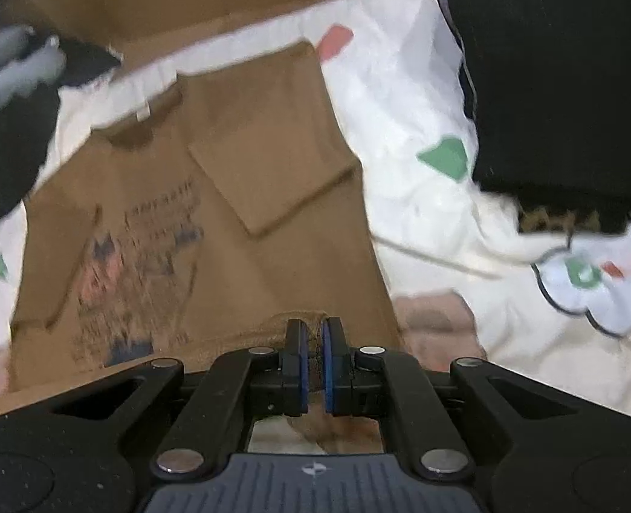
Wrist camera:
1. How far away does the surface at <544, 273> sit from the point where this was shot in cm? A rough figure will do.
32 cm.
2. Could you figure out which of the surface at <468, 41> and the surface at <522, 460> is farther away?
The surface at <468, 41>.
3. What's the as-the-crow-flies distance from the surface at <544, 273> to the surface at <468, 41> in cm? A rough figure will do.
21 cm.
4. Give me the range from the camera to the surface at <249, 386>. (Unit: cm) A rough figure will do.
9 cm.
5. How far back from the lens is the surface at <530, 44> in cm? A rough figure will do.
31 cm.
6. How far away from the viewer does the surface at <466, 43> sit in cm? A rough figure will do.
35 cm.
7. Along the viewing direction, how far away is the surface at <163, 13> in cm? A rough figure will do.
75 cm.
